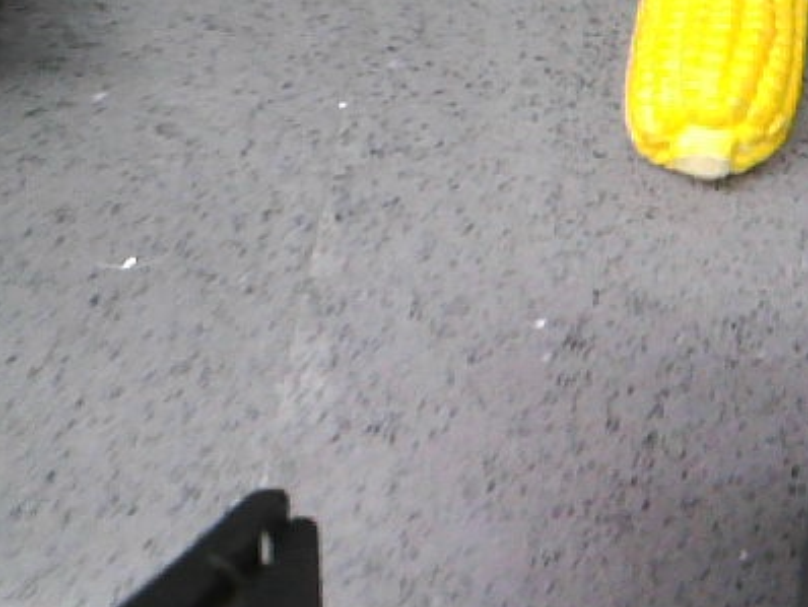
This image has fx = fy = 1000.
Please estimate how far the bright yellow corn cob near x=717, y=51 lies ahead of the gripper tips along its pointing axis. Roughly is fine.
18 centimeters

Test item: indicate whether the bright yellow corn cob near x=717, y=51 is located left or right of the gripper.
Right

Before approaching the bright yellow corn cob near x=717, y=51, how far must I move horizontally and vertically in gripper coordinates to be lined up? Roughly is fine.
Right by 5 centimeters, then up by 3 centimeters

